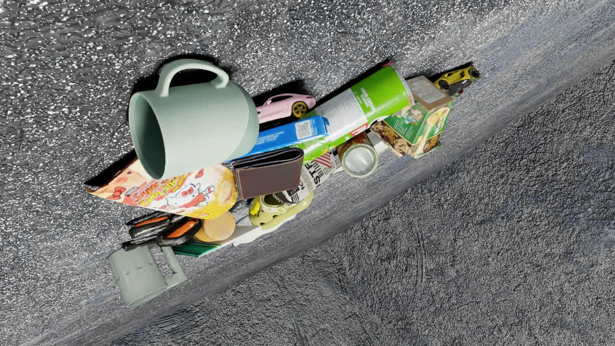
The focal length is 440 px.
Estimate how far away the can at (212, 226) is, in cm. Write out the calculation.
Edge pixels: (193, 237), (235, 222)
Actual span: about 8.5 cm
Span in the image = sqrt((235 - 193)^2 + (237 - 222)^2) = 45 px
Depth = focal length * actual span / span in the image = 440 * 8.5 / 45 = 83.1 cm
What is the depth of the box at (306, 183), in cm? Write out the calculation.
Edge pixels: (279, 202), (333, 154)
Actual span: about 14.1 cm
Span in the image = sqrt((333 - 279)^2 + (202 - 154)^2) = 72 px
Depth = focal length * actual span / span in the image = 440 * 14.1 / 72 = 86.2 cm
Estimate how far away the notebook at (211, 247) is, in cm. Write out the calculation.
Edge pixels: (175, 253), (259, 227)
Actual span: about 19.0 cm
Span in the image = sqrt((259 - 175)^2 + (253 - 227)^2) = 88 px
Depth = focal length * actual span / span in the image = 440 * 19.0 / 88 = 95.0 cm
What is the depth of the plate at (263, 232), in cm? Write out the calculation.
Edge pixels: (233, 246), (296, 214)
Actual span: about 19.5 cm
Span in the image = sqrt((296 - 233)^2 + (246 - 214)^2) = 71 px
Depth = focal length * actual span / span in the image = 440 * 19.5 / 71 = 120.8 cm
